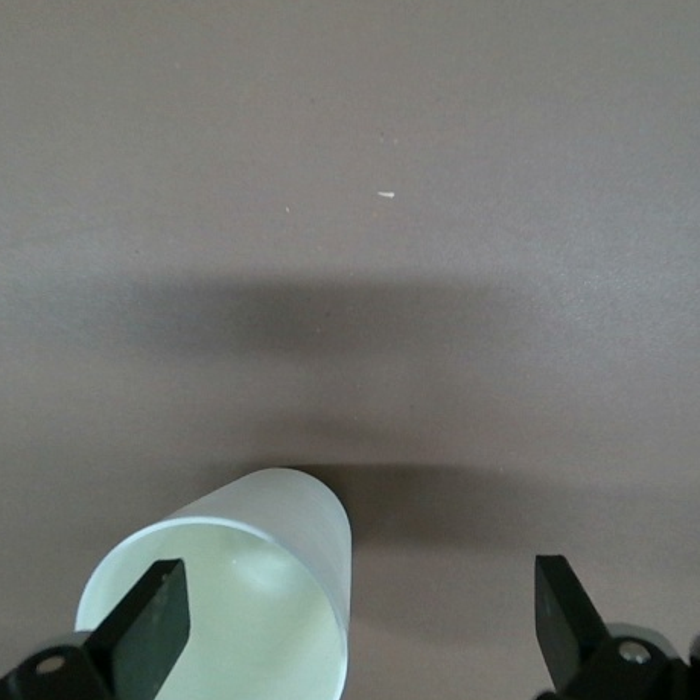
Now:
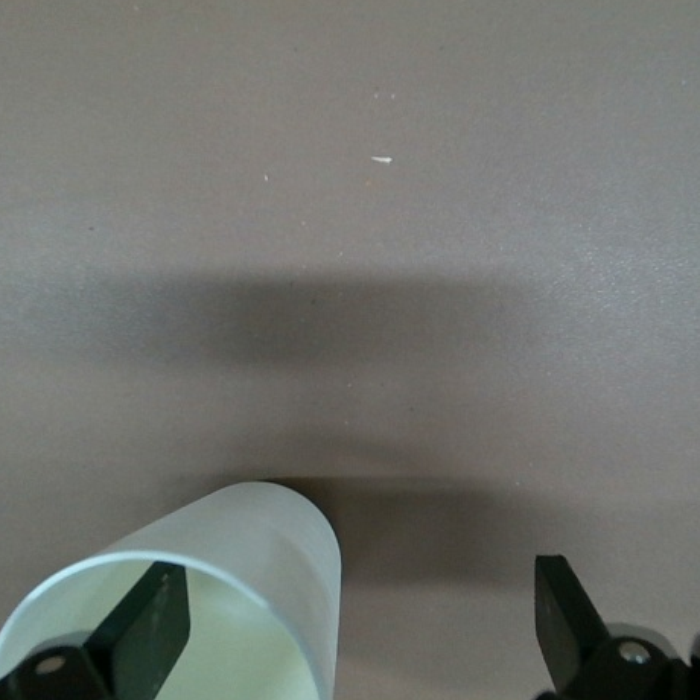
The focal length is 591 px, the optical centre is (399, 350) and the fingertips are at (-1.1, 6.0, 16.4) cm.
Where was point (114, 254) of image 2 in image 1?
[157, 274]
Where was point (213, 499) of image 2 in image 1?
[239, 485]
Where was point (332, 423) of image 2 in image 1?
[343, 418]
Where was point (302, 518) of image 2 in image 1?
[319, 497]
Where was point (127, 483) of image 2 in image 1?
[166, 469]
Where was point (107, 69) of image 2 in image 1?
[151, 116]
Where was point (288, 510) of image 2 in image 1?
[305, 496]
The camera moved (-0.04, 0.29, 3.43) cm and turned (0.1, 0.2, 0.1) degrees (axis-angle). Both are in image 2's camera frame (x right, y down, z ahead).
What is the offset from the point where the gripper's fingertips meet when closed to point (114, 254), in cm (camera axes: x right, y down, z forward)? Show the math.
Same point in image 1: (157, 274)
Lens distortion: small
Corrected for the turn = (157, 274) rotated by (-0.1, -0.2, -0.1) degrees = (155, 275)
Disparity in x = 155 - 114 = 41 px
Pixels from centre = 155 - 399 = -244 px
Depth = (focal length * move right - pixels from centre * move ahead) / disparity = (591 * (-0.04) - (-244) * 3.43) / 41 = (-23.64 - (-836.92)) / 41 = 813.28 / 41 = 19.8 cm
Right of the camera = (x - centre x) * depth / focal length = (114 - 399) * 19.8 / 591 = -9.5 cm
Down from the camera = (y - centre y) * depth / focal length = (254 - 350) * 19.8 / 591 = -3.2 cm
From the fingertips = (right, down, depth) - fingertips = (-9.5, -3.2, 19.8) - (-1.1, 6.0, 16.4) = (-8.4, -9.2, 3.4) cm
Would the fingertips close on that exact spot? no
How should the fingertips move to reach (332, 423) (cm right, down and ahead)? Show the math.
Same point in image 1: (343, 418)
Lens distortion: small
Corrected for the turn = (343, 418) rotated by (-0.1, -0.2, -0.1) degrees = (341, 419)
Disparity in x = 341 - 332 = 9 px, too small to triangulate
Estimated depth ≈ 20.1 cm
Right of the camera = (x - centre x) * depth / focal length = (332 - 399) * 20.1 / 591 = -2.3 cm
Down from the camera = (y - centre y) * depth / focal length = (423 - 350) * 20.1 / 591 = 2.5 cm
From the fingertips = (right, down, depth) - fingertips = (-2.3, 2.5, 20.1) - (-1.1, 6.0, 16.4) = (-1.2, -3.5, 3.7) cm
Would the fingertips close on that exact spot? no
